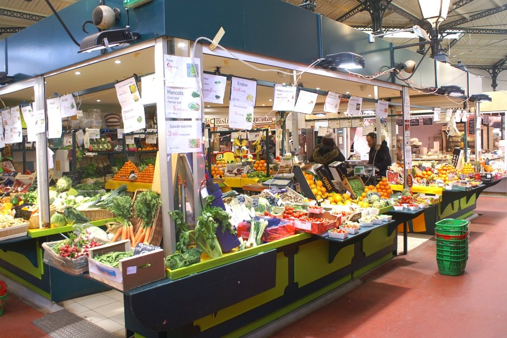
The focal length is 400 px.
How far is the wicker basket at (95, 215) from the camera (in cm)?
486.7
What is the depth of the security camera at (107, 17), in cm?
334.2
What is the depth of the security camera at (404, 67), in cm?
664.1
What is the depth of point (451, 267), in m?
5.28
